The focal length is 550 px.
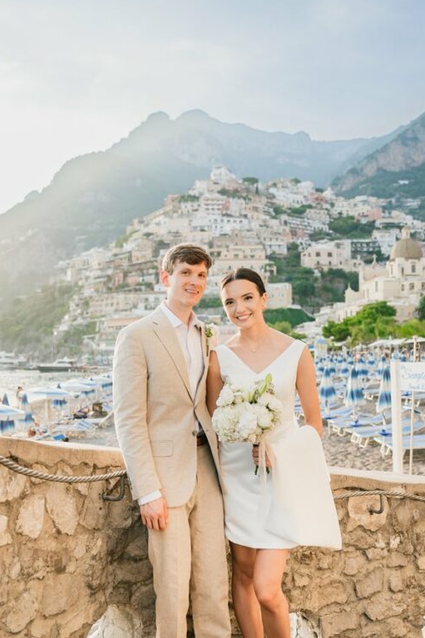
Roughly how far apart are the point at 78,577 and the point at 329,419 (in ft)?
62.9

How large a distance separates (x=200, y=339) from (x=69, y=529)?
895 mm

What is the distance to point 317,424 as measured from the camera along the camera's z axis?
2335 mm

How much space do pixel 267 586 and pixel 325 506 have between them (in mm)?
389

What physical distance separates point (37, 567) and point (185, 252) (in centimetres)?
129

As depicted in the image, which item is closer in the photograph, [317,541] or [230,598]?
[317,541]

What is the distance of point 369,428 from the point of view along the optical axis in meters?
17.3

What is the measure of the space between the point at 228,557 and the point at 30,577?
1.01 m

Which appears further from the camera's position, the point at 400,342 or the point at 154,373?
the point at 400,342

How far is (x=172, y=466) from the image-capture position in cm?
202

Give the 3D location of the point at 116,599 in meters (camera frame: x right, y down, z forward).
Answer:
(-0.41, 1.19, 2.24)

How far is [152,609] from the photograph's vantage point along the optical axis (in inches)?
93.7

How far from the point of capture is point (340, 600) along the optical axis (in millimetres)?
2793

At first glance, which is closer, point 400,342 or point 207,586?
point 207,586

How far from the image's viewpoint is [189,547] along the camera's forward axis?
81.0 inches

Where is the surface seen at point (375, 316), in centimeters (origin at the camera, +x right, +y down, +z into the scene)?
(1898, -22, 6525)

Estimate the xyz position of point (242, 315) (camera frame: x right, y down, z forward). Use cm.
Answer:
(13, -1, 242)

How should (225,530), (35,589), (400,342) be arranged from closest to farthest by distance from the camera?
(35,589) < (225,530) < (400,342)

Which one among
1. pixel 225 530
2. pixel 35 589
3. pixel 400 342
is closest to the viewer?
pixel 35 589

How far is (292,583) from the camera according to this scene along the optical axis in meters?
2.66

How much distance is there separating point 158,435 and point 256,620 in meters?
0.91

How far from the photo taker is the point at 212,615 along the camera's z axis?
209cm

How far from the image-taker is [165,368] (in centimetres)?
209
